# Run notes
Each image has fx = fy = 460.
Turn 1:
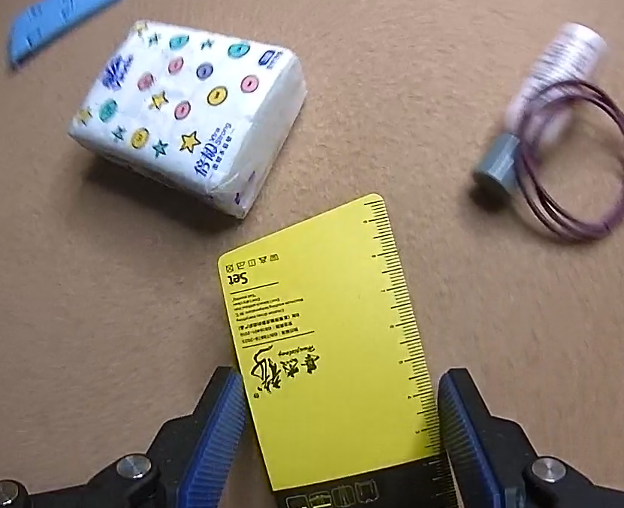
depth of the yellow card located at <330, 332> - 0.125 meters
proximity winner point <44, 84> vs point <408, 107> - point <408, 107>
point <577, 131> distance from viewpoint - 0.149 meters
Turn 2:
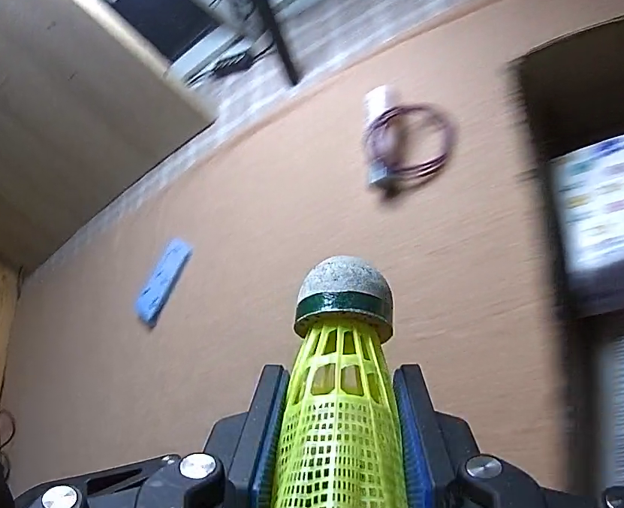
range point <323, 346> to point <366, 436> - 0.028 meters
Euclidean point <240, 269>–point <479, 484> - 0.295 meters
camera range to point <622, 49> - 0.157 meters
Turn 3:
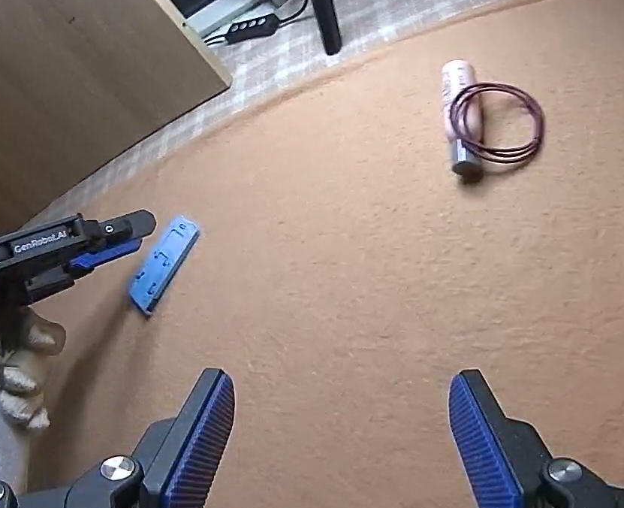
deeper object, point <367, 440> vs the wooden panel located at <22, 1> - the wooden panel located at <22, 1>
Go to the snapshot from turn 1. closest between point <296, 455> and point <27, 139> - point <296, 455>
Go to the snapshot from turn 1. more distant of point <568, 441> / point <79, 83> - point <79, 83>
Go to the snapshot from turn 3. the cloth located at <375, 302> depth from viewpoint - 0.240 meters
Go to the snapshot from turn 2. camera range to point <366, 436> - 0.087 meters
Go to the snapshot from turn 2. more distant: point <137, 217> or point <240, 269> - point <137, 217>
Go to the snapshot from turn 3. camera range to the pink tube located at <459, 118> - 0.234 meters
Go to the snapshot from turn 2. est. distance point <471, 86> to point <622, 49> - 0.120 meters
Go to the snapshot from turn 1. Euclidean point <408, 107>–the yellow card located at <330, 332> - 0.090 meters
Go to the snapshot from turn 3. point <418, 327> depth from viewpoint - 0.222 meters
